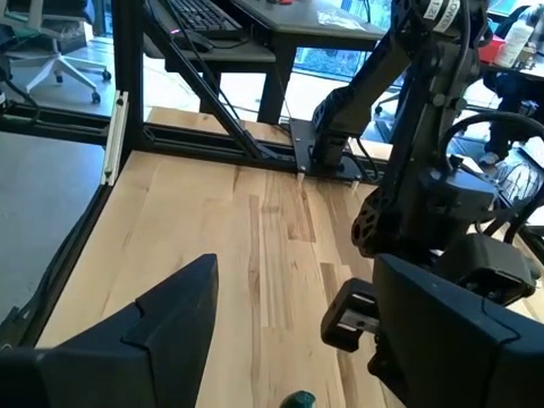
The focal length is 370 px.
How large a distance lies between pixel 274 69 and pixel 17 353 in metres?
1.09

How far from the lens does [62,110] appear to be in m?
0.66

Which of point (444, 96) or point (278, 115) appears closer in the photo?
point (444, 96)

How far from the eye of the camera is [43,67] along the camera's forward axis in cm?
250.5

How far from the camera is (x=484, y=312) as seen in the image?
7.0 cm

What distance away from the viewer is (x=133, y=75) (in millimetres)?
579

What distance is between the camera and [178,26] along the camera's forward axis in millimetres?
964

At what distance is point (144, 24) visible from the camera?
1.787ft

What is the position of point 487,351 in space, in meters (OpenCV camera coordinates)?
(0.036, 0.025, 0.061)

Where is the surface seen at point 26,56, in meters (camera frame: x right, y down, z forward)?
(-1.798, -1.083, 2.644)

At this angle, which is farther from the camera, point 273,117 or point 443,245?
point 273,117

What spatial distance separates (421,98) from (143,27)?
1.384ft

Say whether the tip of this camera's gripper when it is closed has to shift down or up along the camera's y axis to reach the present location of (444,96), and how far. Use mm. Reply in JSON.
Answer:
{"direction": "up", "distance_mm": 119}

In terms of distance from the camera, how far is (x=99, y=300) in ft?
1.34

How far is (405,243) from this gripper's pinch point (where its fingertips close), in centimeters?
26.4

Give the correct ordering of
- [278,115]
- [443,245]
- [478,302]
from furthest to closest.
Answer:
[278,115]
[443,245]
[478,302]

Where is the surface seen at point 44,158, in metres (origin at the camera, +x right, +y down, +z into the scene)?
(-1.171, -0.237, 1.866)

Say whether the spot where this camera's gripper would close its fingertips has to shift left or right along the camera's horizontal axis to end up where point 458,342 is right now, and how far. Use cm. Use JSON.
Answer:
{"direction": "right", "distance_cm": 2.6}

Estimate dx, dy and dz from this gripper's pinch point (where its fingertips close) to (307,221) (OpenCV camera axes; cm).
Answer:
(4.8, 0.9, 48.5)

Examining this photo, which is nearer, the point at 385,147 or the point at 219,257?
the point at 219,257

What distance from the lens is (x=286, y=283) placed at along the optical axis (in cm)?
48.5

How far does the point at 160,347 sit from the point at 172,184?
55.7 centimetres

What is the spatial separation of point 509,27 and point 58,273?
2.77 m

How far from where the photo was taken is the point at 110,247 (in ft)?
1.54

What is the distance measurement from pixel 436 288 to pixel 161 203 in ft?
1.70

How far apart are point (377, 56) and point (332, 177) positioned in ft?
0.84

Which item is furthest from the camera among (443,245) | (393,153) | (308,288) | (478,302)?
(308,288)
